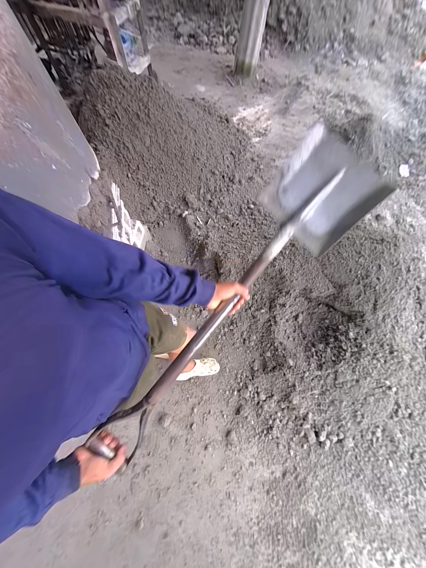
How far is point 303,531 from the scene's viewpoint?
2.909ft

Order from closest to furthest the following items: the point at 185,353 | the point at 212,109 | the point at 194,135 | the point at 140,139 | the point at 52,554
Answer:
1. the point at 185,353
2. the point at 52,554
3. the point at 140,139
4. the point at 194,135
5. the point at 212,109

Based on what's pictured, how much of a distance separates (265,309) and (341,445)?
0.800 metres

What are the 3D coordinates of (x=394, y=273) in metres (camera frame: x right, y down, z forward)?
(0.830, -0.049, 0.867)

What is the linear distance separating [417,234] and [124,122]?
235.5 centimetres

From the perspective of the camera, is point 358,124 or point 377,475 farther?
point 358,124

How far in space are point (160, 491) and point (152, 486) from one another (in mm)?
46

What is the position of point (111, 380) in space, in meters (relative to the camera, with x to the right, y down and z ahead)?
(-0.177, 0.169, 0.332)

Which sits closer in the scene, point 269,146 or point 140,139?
point 140,139

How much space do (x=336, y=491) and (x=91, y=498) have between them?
47.42 inches

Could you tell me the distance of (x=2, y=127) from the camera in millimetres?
501

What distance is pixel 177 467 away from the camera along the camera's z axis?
0.961 meters

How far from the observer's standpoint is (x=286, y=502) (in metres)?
0.921

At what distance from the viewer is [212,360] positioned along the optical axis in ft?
3.479

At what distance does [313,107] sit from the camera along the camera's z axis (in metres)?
1.884

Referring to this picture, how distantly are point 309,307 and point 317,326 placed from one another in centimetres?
11.5

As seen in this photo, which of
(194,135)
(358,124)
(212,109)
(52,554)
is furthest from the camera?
(212,109)

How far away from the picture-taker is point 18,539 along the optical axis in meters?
0.864

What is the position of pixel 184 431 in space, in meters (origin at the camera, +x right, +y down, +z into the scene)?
(-0.153, 0.785, 1.010)

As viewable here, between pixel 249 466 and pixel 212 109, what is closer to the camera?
pixel 249 466

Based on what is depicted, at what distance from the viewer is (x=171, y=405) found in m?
1.054

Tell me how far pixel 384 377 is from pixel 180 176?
1758mm

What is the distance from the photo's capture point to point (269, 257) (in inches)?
18.49
